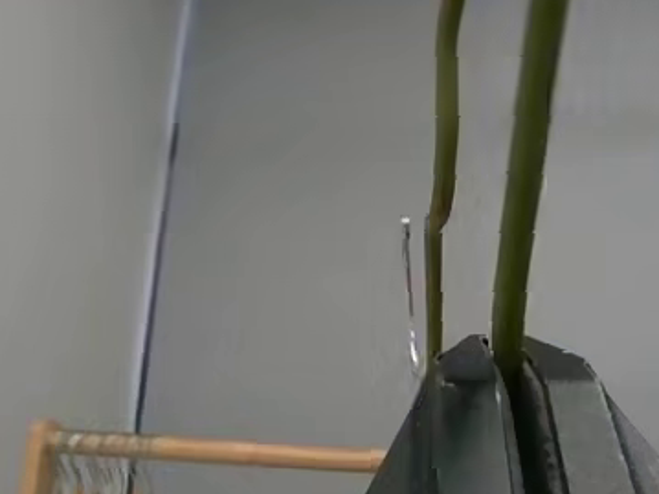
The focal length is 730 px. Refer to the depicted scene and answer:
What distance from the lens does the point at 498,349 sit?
8.2cm

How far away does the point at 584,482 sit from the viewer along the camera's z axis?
2.48 inches

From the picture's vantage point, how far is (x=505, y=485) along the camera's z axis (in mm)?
63

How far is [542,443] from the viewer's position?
0.068 m

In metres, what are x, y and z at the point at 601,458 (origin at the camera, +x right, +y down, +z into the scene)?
(0.026, 0.020, 0.065)

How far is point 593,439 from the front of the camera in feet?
0.221

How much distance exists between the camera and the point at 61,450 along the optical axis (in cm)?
81.0

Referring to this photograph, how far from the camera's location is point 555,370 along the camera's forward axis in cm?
7.7

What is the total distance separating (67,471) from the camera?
2.668 ft

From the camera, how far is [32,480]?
0.795 meters
